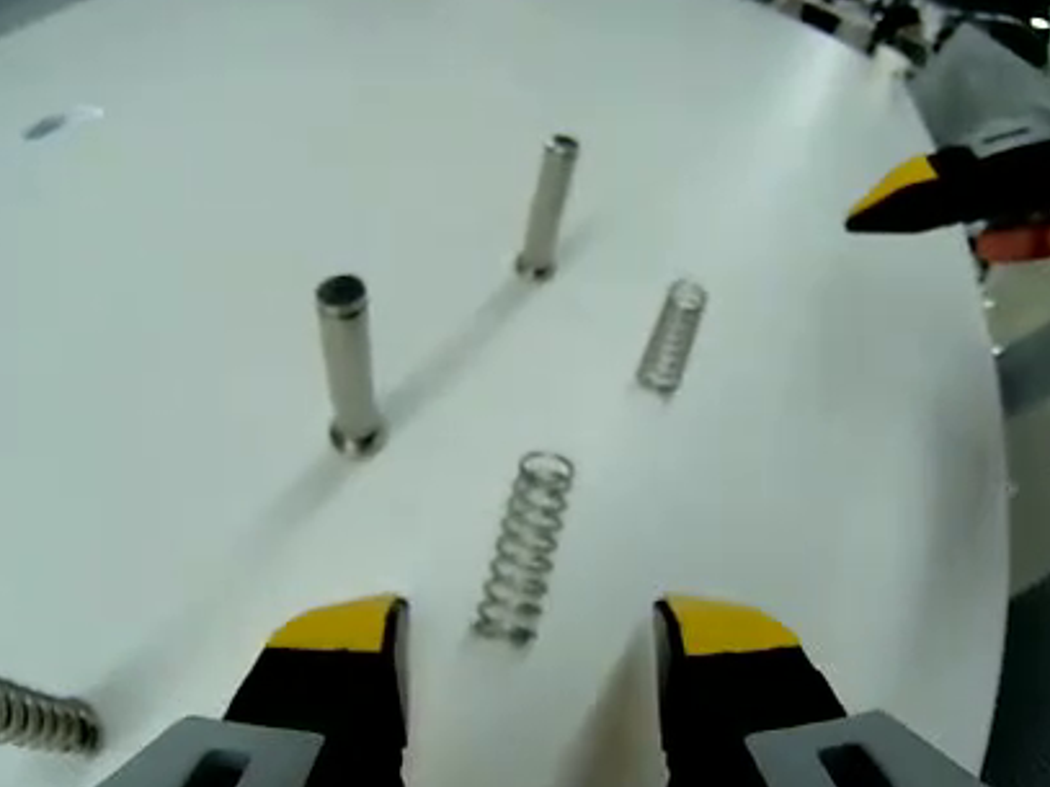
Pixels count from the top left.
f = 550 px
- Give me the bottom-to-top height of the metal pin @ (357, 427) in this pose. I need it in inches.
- 2.2 in
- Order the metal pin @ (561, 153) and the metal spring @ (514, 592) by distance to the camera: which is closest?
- The metal spring
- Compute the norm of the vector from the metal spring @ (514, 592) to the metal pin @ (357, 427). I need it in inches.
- 2.4 in
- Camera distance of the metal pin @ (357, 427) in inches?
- 5.6 in
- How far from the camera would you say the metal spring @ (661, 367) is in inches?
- 7.4 in
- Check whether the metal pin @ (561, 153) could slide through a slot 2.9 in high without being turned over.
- Yes
